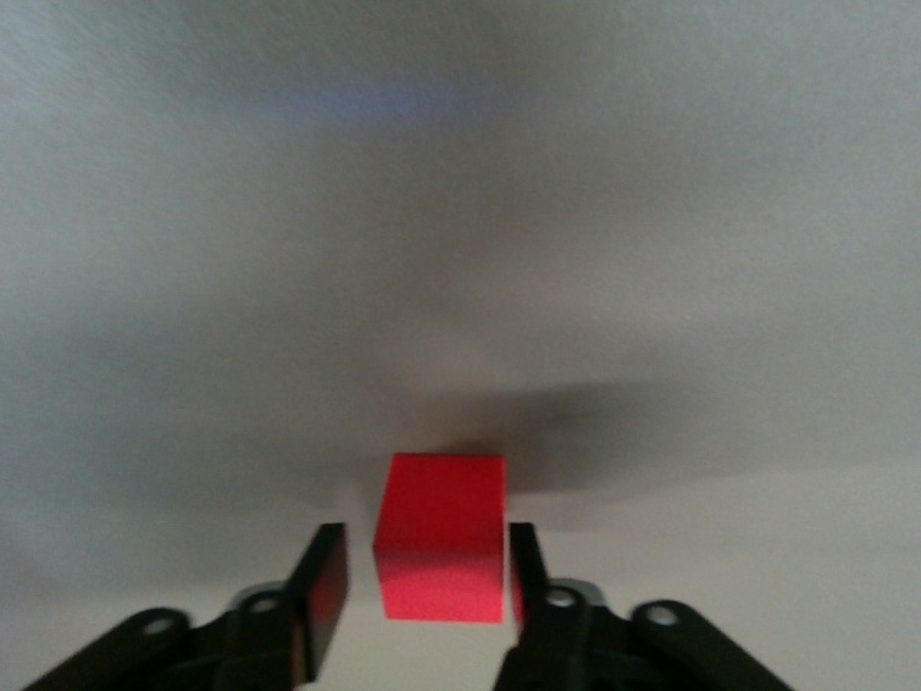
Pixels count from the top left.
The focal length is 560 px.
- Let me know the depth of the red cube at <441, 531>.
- About 14.0 cm.
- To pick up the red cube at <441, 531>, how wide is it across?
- About 3.2 cm.
